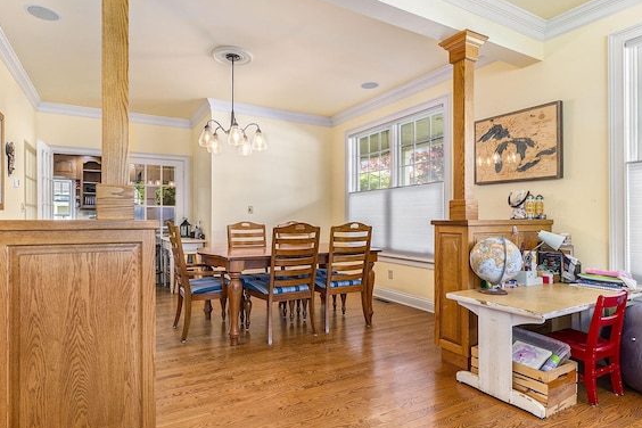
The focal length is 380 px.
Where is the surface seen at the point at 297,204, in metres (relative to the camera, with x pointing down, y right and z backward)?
(-0.15, -0.36, -5.85)

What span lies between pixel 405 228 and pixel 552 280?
2.07 meters

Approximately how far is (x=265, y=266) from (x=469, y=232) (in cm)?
165

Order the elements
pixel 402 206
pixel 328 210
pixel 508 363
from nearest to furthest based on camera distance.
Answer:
pixel 508 363
pixel 402 206
pixel 328 210

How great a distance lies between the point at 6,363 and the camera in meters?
1.31

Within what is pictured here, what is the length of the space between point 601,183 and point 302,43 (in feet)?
8.68

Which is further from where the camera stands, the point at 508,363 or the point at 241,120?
the point at 241,120

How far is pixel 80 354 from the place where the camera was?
56.3 inches

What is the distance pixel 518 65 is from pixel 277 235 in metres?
2.56

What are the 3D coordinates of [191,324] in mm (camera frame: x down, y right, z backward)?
(1068, -1248, -3666)

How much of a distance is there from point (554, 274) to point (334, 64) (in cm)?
275

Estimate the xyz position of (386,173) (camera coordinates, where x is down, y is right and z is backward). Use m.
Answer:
(-0.54, 0.86, -5.14)

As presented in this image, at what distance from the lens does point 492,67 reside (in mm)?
3714

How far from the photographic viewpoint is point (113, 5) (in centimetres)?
160

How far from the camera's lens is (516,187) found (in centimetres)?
348

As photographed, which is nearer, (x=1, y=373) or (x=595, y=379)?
(x=1, y=373)

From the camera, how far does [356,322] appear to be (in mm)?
3804

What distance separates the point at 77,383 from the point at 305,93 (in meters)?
4.16

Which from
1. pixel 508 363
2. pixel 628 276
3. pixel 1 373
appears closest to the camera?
pixel 1 373

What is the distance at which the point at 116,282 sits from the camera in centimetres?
150

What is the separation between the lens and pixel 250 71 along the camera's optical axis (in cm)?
409

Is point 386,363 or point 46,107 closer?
point 386,363

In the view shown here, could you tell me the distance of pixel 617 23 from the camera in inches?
112
